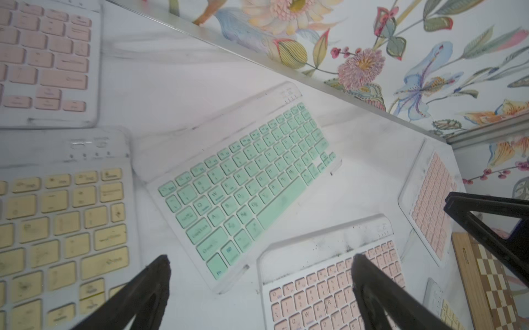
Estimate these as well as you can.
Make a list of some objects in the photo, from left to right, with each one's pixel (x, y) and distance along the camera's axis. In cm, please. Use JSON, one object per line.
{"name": "green keyboard", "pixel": [223, 204], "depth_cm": 19.8}
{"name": "pink keyboard", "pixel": [320, 296], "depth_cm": 22.0}
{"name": "yellow keyboard", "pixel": [448, 316], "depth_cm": 31.7}

